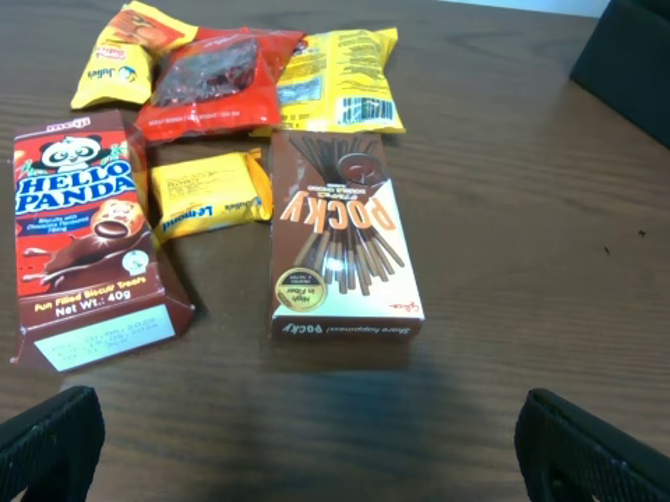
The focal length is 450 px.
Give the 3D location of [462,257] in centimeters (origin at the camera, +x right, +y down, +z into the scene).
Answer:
(7.9, 0.4, 28.9)

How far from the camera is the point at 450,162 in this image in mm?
350

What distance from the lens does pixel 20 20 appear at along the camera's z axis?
40.5 cm

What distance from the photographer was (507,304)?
27.0cm

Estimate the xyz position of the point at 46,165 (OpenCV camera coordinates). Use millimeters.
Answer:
(-149, -44, 224)

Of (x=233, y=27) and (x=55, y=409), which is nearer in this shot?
(x=55, y=409)

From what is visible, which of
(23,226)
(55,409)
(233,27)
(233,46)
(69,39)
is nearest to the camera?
(55,409)

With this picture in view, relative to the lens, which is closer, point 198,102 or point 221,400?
point 221,400

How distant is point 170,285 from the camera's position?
0.688ft

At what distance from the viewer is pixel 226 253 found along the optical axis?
0.265 meters

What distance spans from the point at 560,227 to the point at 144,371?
0.910ft

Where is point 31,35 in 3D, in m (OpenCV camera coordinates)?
(-0.276, -0.196, 0.391)

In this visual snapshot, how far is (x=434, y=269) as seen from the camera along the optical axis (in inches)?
11.00

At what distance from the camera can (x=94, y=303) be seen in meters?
0.183

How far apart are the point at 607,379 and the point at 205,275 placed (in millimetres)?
224

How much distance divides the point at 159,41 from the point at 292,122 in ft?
0.458

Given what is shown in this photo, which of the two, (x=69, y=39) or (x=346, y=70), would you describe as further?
(x=69, y=39)

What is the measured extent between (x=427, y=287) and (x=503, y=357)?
5.5cm

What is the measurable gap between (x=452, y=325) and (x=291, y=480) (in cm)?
11.9

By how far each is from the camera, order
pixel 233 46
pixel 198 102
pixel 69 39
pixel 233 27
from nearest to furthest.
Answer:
pixel 198 102, pixel 233 46, pixel 69 39, pixel 233 27

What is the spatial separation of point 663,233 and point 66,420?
0.377m

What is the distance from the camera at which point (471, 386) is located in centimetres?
23.3

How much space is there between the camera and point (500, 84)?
0.437 metres
